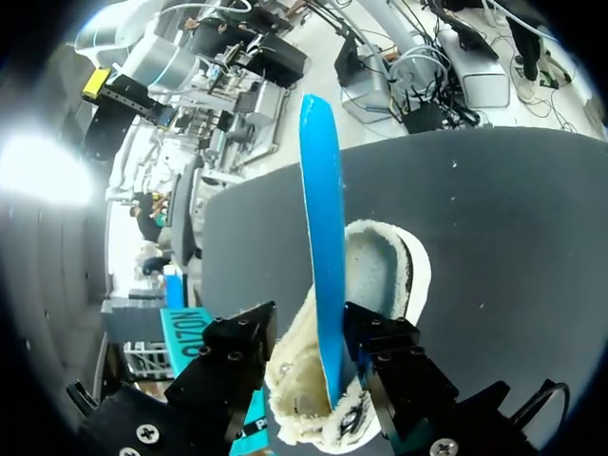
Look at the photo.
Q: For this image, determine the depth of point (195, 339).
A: approx. 14.6 inches
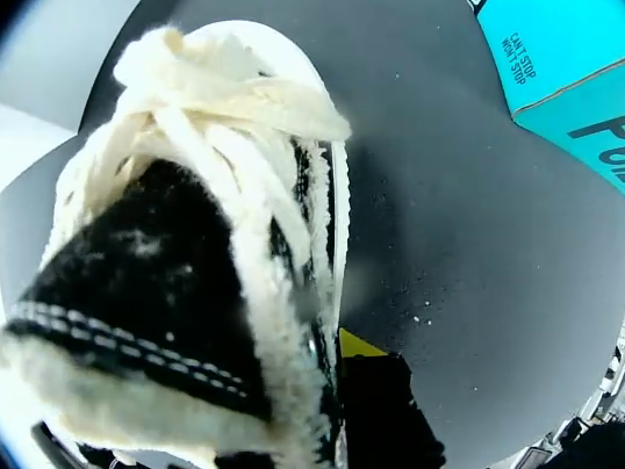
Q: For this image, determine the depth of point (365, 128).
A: approx. 4.9 inches
